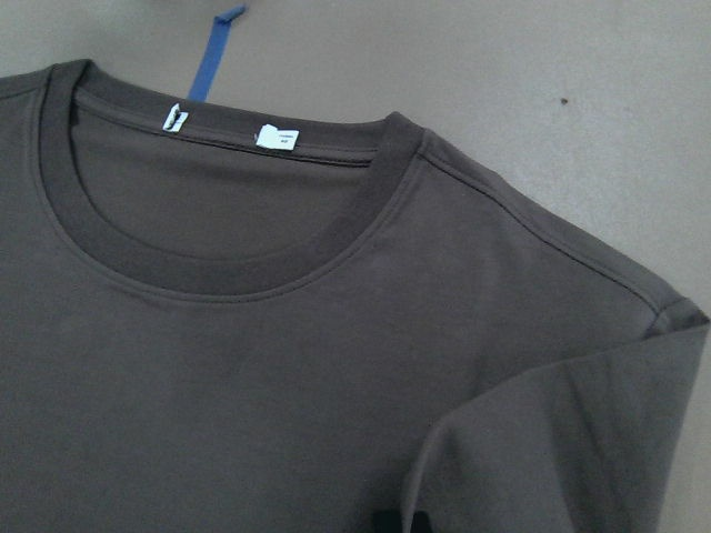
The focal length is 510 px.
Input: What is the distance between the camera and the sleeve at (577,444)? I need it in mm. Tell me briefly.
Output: About 194 millimetres from the camera.
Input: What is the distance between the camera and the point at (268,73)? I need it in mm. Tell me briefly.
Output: About 270 millimetres from the camera.
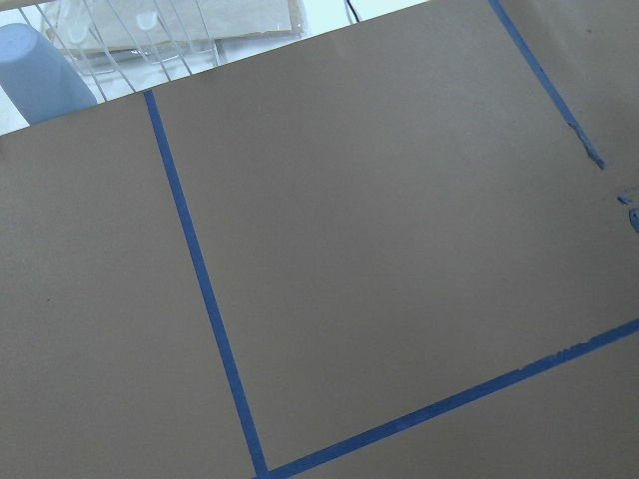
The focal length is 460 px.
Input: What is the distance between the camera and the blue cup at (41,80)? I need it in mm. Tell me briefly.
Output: About 465 millimetres from the camera.
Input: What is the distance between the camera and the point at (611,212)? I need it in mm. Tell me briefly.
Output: About 447 millimetres from the camera.
